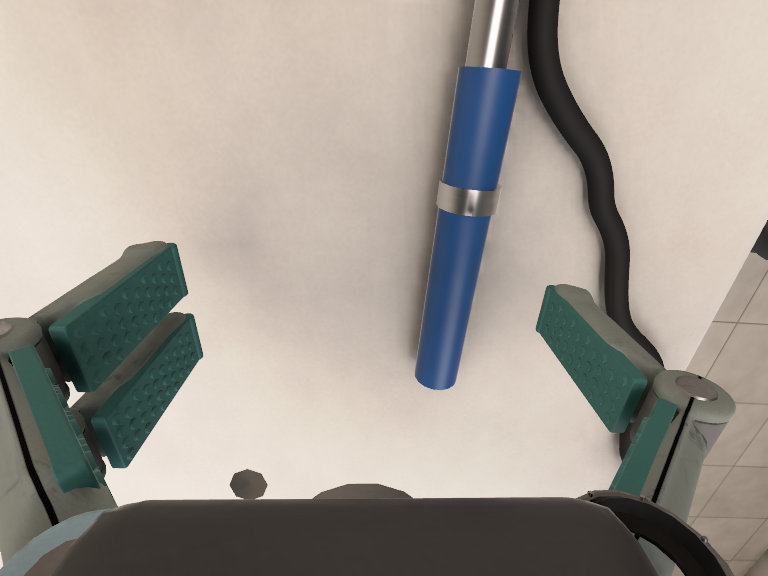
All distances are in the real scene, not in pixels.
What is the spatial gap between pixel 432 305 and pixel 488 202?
5.2 cm

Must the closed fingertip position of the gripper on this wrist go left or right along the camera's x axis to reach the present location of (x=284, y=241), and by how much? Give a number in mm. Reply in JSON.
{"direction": "left", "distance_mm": 41}

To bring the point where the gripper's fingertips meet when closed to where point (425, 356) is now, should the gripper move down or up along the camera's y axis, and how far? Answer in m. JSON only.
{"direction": "down", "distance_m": 0.028}

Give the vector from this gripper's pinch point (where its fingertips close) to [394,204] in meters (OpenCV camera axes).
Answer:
(0.010, -0.043, 0.037)

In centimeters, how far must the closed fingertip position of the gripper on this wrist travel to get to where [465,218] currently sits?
5.3

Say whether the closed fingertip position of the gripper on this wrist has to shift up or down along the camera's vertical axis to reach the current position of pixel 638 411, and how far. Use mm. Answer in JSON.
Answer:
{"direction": "down", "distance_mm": 26}

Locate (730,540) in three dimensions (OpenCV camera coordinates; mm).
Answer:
(1467, 1069, 1615)

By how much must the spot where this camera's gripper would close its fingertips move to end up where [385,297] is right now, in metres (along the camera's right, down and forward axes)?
(0.006, -0.001, 0.059)

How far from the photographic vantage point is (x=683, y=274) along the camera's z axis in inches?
7.47

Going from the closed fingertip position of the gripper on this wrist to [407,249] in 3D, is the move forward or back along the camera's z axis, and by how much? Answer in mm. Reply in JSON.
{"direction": "forward", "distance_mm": 47}

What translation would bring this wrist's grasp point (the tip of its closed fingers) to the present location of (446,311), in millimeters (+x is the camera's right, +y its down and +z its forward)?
(33, 5, 37)

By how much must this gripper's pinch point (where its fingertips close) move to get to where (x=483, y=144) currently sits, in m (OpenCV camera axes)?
(0.041, -0.057, 0.004)

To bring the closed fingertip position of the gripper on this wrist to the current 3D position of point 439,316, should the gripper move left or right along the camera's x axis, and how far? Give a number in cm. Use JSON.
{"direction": "right", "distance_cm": 3.0}

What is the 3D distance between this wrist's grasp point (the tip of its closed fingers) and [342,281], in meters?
0.06

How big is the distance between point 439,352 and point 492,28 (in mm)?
128

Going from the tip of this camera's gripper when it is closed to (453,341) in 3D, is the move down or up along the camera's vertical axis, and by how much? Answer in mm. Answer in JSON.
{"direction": "down", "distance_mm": 19}

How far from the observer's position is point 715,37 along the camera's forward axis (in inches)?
5.68

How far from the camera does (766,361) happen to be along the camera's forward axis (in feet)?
3.87

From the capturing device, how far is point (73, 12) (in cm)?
13.6
